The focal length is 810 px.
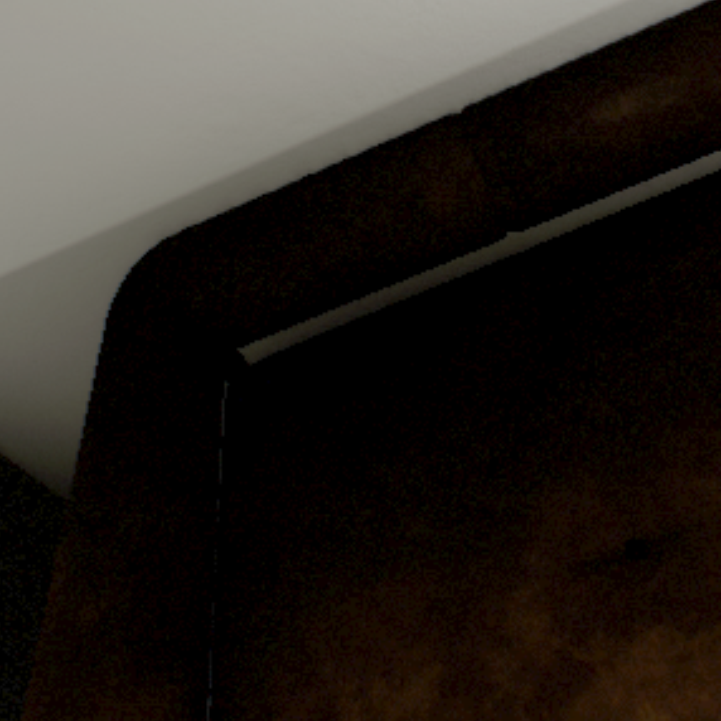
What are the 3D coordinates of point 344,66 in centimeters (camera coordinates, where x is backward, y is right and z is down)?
(-132, -3, -51)

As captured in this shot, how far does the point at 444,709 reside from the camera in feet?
4.03

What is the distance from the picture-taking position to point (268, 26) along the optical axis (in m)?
1.26

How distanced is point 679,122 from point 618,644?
79cm

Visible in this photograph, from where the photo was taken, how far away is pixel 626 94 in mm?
1241

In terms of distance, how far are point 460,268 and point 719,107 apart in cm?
64

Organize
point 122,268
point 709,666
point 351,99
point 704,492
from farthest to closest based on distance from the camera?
point 122,268
point 351,99
point 704,492
point 709,666

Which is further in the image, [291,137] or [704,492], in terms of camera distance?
[291,137]

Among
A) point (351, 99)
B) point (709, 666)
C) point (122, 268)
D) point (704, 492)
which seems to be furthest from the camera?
point (122, 268)

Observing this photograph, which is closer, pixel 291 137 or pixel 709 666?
pixel 709 666

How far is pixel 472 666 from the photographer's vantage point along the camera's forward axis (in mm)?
1244

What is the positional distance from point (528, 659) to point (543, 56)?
0.96m

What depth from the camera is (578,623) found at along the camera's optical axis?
3.97ft

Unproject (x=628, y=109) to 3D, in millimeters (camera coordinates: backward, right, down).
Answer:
(-1244, 444, -415)

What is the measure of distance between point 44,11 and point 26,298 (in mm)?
618

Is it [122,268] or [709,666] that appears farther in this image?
[122,268]

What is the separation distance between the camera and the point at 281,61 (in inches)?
51.4

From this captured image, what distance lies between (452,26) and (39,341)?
41.8 inches

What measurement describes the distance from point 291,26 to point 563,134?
19.1 inches

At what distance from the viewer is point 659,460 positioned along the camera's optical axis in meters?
1.29

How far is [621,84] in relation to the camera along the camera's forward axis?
1.24 metres

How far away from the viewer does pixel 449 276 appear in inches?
67.5

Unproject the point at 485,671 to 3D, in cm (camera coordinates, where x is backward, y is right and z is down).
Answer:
(-123, 19, 43)
